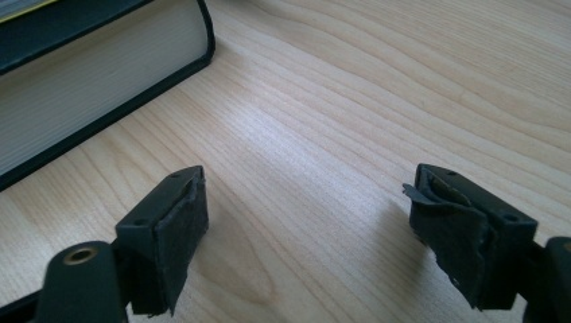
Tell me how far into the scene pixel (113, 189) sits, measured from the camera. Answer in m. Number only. 0.110
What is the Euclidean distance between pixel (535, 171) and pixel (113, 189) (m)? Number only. 0.162
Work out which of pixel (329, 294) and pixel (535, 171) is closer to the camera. pixel (329, 294)
